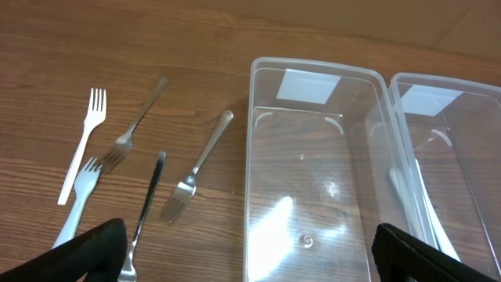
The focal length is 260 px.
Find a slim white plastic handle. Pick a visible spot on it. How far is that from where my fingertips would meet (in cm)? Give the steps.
Where the fingertips would meet: at (249, 231), depth ≈ 9.5 cm
Slim white plastic handle: at (79, 153), depth ≈ 34.8 cm
Forward = object depth - fingertip depth = 34.8 - 9.5 = 25.3 cm
Right of the fingertips ≈ -23.7 cm
Down from the fingertips ≈ -1.7 cm
Straight-line distance = √(forward² + right² + down²) = √(25.3² + (-23.7)² + (-1.7)²) = 34.7 cm
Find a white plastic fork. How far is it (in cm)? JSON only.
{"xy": [96, 112], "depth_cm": 38.0}
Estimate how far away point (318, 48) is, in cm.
51.1
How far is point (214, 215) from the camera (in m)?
0.33
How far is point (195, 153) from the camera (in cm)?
37.1
